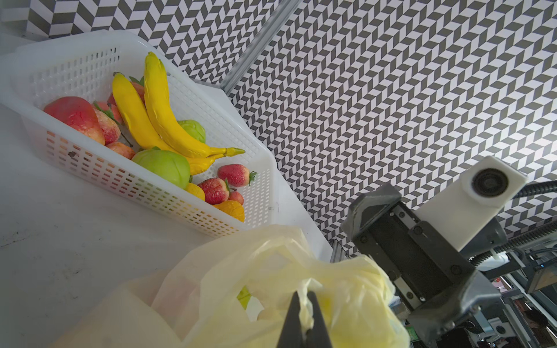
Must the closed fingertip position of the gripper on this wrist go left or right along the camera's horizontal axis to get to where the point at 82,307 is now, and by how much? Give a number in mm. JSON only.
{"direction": "left", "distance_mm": 235}

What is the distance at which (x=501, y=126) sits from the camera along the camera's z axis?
22.09 inches

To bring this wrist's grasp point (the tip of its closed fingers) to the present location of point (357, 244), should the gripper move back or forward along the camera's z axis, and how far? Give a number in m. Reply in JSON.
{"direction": "forward", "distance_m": 0.123}

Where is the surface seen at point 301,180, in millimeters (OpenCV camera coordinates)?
(9, -32, 782)

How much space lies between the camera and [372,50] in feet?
1.961

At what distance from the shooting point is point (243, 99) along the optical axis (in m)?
0.757

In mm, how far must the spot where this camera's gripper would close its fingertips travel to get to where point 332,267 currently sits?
24

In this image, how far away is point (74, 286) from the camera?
0.214 meters

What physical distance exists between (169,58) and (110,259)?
1.632ft

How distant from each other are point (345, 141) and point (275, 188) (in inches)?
14.76

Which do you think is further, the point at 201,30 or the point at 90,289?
the point at 201,30

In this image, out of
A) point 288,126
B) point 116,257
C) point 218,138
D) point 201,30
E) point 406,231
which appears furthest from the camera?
point 288,126

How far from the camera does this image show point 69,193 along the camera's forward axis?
0.250 m

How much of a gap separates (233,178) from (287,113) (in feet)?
1.250

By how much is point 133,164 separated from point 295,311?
251 mm

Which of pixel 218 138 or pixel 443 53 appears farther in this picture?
pixel 443 53

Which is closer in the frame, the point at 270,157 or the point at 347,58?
the point at 270,157

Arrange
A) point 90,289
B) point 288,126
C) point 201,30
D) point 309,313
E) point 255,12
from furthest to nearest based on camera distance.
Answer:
1. point 288,126
2. point 255,12
3. point 201,30
4. point 90,289
5. point 309,313

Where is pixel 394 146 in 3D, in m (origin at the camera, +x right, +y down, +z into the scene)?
(0.317, -0.138, 0.655)

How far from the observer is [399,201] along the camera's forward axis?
20.8 cm

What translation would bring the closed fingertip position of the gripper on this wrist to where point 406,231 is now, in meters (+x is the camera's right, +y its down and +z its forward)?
(0.108, -0.012, 0.104)

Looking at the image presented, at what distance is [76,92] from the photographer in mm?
265

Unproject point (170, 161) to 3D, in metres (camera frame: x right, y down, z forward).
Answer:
(-0.183, -0.036, 0.275)

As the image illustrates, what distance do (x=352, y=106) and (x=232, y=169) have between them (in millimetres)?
450

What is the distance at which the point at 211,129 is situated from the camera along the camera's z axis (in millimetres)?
443

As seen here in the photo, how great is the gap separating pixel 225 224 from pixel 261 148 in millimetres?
237

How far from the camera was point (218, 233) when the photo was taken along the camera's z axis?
355 millimetres
